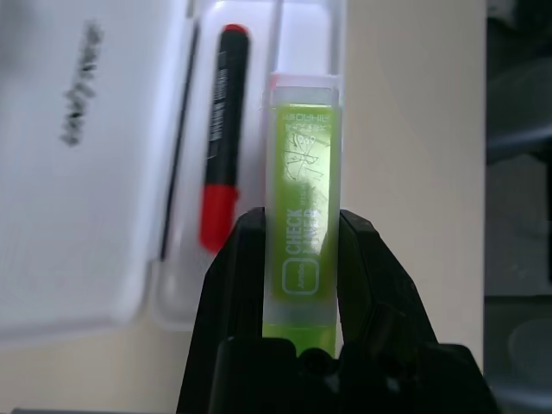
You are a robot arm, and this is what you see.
> What distance is the spot at pixel x=195, y=358 from the camera at in centimeters? No need to be exact. Say it as you would aloud.
Six centimetres.
> Distance to the spot at pixel x=175, y=254 exceeds distance to the lime-green highlighter at x=302, y=216 by how much in centimeters? No need to be exact. Say it as you would aloud.
Seven centimetres.
> If you stretched a string from the lime-green highlighter at x=302, y=216 straight to the spot at pixel x=307, y=54, how long would it be in centimeters? No need to be exact. Say it as you would aloud.
Thirteen centimetres.
> How far from the camera would you say the spot at pixel x=13, y=121 is in centimeters? No need to be exact. Say it as you would aloud.
Twelve centimetres.
